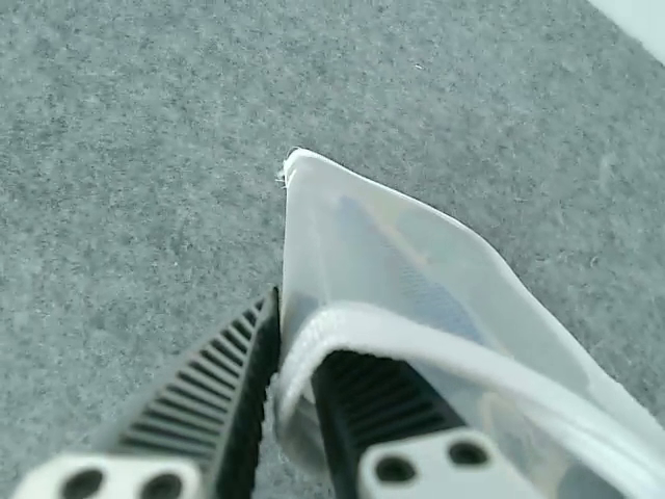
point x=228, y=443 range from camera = 8.3 cm
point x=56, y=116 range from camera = 25.2 cm
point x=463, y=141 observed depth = 29.5 cm
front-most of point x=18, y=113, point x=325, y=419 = Point x=325, y=419
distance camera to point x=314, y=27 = 28.9 cm
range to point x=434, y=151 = 29.0 cm
